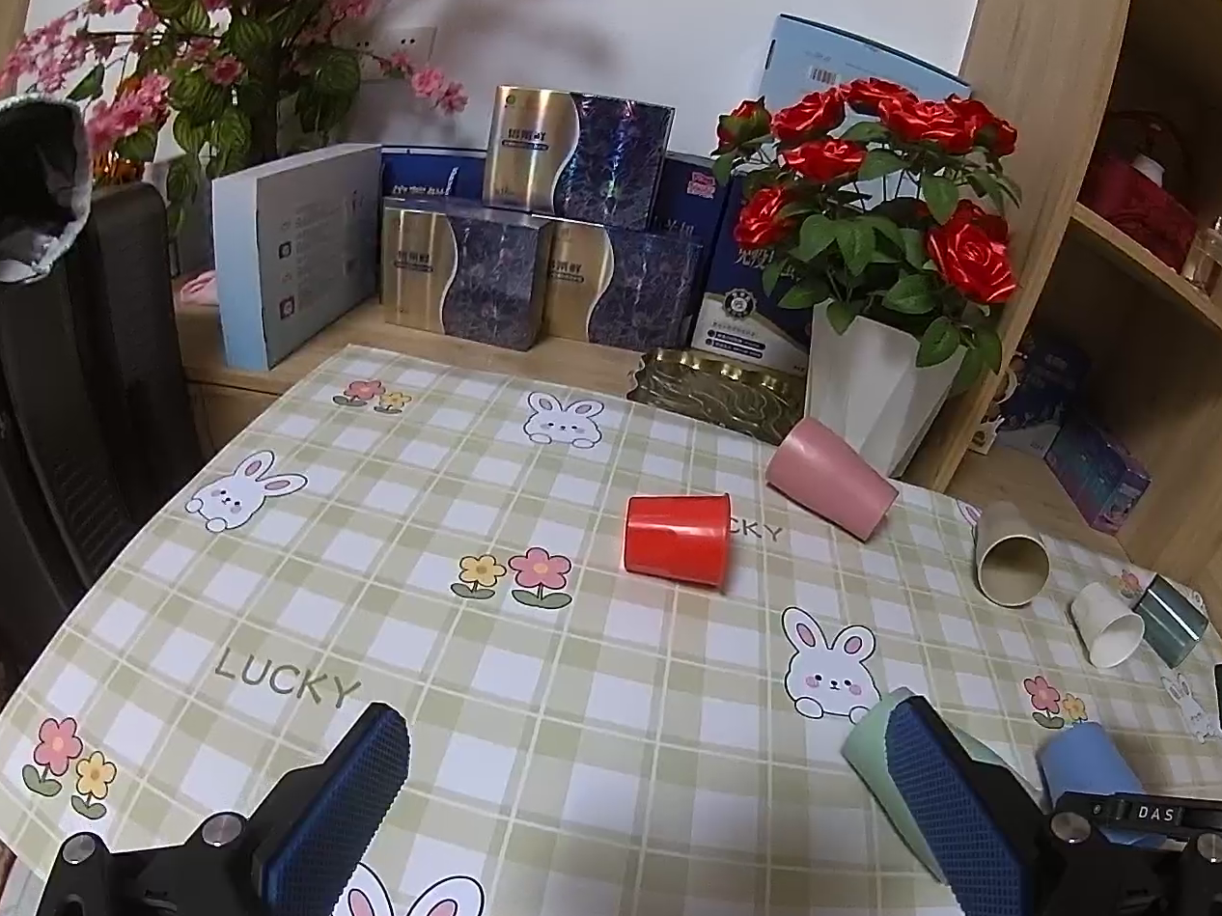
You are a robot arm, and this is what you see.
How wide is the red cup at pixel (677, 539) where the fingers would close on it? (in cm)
6.7 cm
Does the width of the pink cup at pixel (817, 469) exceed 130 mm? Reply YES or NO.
NO
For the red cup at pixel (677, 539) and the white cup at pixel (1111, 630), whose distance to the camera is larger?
The white cup
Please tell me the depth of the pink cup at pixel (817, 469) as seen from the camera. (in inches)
18.9 in
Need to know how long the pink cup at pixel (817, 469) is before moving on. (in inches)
4.1 in
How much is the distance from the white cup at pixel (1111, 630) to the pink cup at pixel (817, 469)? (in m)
0.349 m
